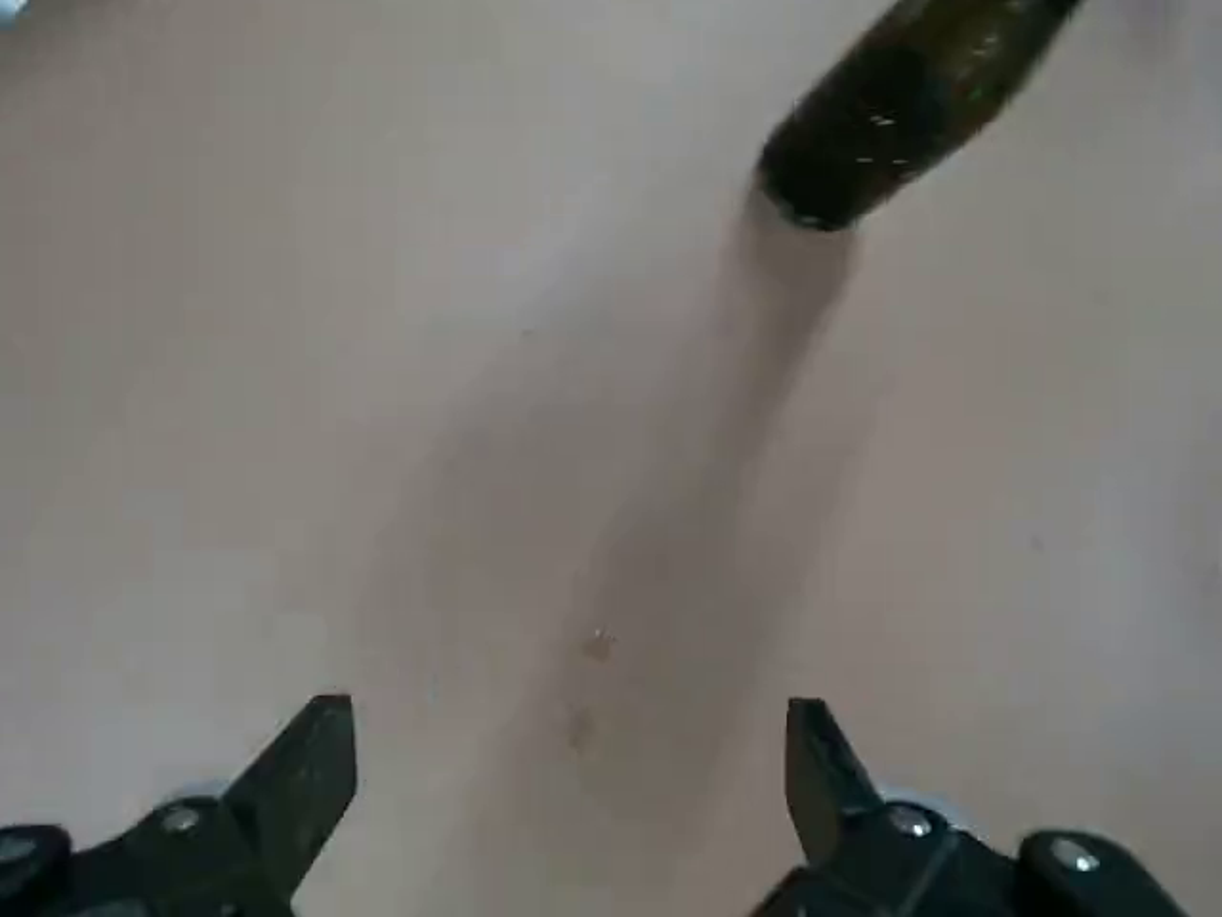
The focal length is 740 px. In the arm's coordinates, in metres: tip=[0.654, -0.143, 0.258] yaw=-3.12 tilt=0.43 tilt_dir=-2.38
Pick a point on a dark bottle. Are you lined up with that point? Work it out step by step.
Dark bottle: pixel (896, 107)
Spot straight below the gripper: (453, 633)
Offset right in the picture ~ 0.216 m
Offset up in the picture ~ 0.283 m
Picture right, in the arm's axes = (cos(yaw), sin(yaw)) = (cos(-3.12), sin(-3.12)) = (-1.000, -0.022)
Picture up, in the arm's axes = (-sin(yaw), cos(yaw)) = (0.022, -1.000)
Move = offset right * picture right + offset up * picture up = 0.216 * (-1.000, -0.022) + 0.283 * (0.022, -1.000) = (-0.210, -0.288) m
Goal = tip + move = (0.654, -0.143) + (-0.210, -0.288) = (0.444, -0.431) m
Distance to move = sqrt((-0.210)**2 + (-0.288)**2) = 0.356 m
Lined up (within 0.02 m)? 0.356 >= 0.02, so no
